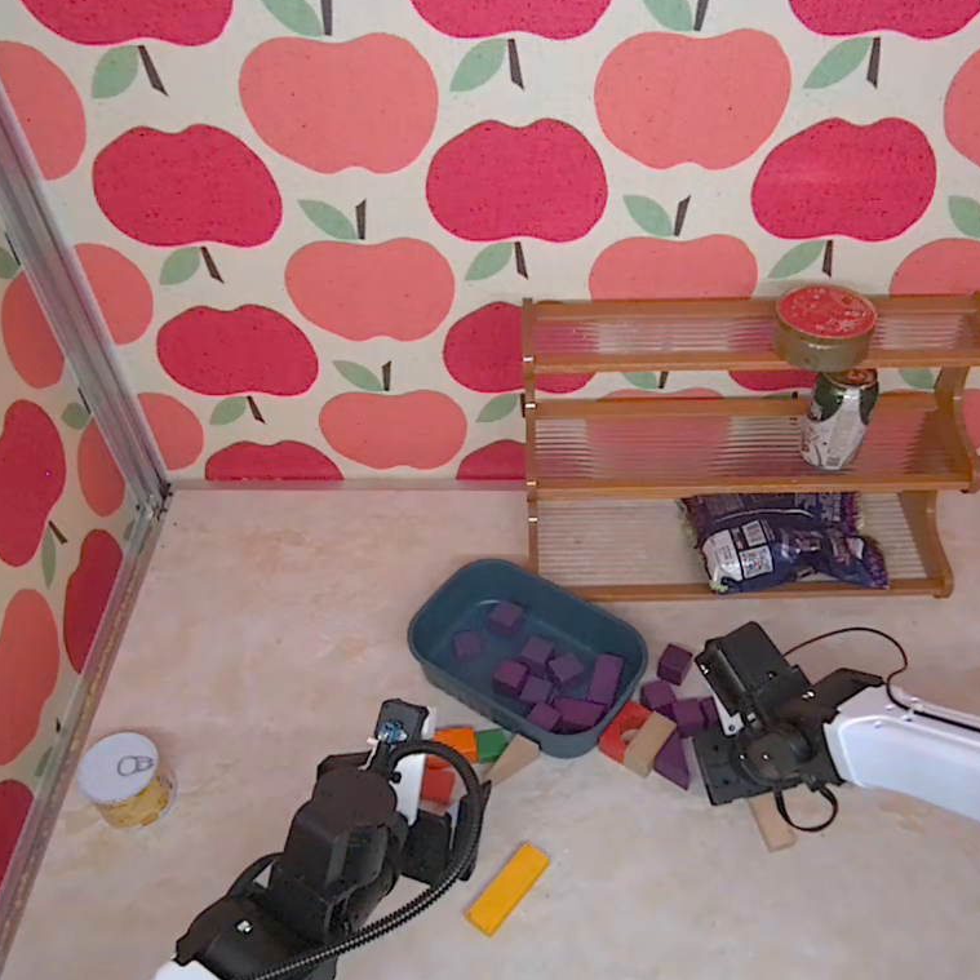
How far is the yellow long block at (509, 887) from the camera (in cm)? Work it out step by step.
Physical size ≈ 9.5 cm
Edge pixels: (472, 924), (546, 850)
Size in pixels = √((546 − 472)² + (924 − 850)²) = 105 px
Focal length ≈ 950 px
Depth = focal length × physical size ÷ size in pixels = 950 × 9.5 ÷ 105 = 86.0 cm
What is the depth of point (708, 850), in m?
0.921
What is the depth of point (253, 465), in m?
1.254
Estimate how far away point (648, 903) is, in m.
0.895
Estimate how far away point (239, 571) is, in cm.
115.3
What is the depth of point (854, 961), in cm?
85.5
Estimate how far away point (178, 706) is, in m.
1.027
